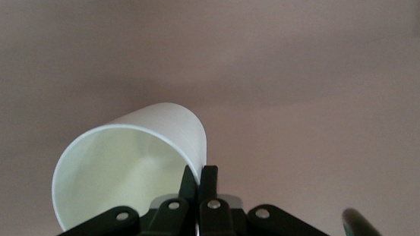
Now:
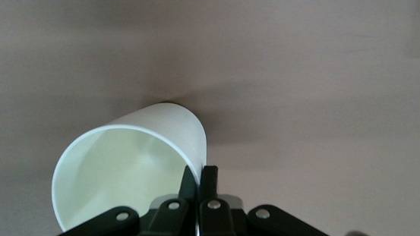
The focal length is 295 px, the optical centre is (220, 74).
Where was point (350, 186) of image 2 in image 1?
[386, 130]
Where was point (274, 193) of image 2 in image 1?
[335, 142]
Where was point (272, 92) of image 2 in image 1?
[328, 74]
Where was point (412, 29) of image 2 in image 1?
[416, 19]
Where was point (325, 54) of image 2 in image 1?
[361, 43]
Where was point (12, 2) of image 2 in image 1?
[161, 41]
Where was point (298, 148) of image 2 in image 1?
[348, 109]
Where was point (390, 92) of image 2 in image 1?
[406, 62]
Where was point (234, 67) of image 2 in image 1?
[303, 60]
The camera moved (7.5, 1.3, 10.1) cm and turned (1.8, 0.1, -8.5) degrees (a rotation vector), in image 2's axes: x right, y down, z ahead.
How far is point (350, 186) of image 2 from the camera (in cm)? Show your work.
In image 1: (386, 130)
Lens distortion: small
Corrected for the turn = (386, 130) rotated by (-1.8, -0.1, 8.5) degrees = (376, 164)
Parallax in x = 376 - 350 = 26 px
Pixels from centre = 376 - 220 = 156 px
Depth = (focal length × move right - pixels from centre × move ahead) / parallax = (295 × 7.5 - 156 × 10.1) / 26 = (2212.5 - 1575.6) / 26 = 636.9 / 26 = 24.5 cm
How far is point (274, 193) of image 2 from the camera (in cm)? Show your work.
In image 1: (335, 142)
Lens distortion: small
Corrected for the turn = (335, 142) rotated by (-1.8, -0.1, 8.5) degrees = (323, 168)
Parallax in x = 323 - 274 = 49 px
Pixels from centre = 323 - 220 = 103 px
Depth = (focal length × move right - pixels from centre × move ahead) / parallax = (295 × 7.5 - 103 × 10.1) / 49 = (2212.5 - 1040.3) / 49 = 1172.2 / 49 = 23.9 cm
